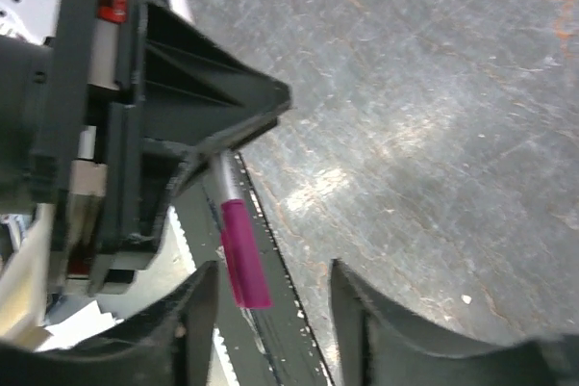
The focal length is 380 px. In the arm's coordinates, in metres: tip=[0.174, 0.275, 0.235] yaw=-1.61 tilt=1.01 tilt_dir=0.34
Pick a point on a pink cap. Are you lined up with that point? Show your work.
Pink cap: at (242, 252)
Spot straight below the gripper: (398, 246)
Error right in the image ≈ -0.009 m
Error up in the image ≈ 0.007 m
Image right, in the arm's axes = (cos(yaw), sin(yaw)) = (cos(-1.61), sin(-1.61)) = (-0.039, -0.999)
Image up, in the arm's axes = (-sin(yaw), cos(yaw)) = (0.999, -0.039)
Move = error right · image right + error up · image up = -0.009 · (-0.039, -0.999) + 0.007 · (0.999, -0.039) = (0.007, 0.009) m
Target = tip + move = (0.174, 0.275) + (0.007, 0.009) = (0.181, 0.284) m
Distance to move = √(0.007² + 0.009²) = 0.011 m
Lined up (within 0.02 m)? 0.011 < 0.02, so yes
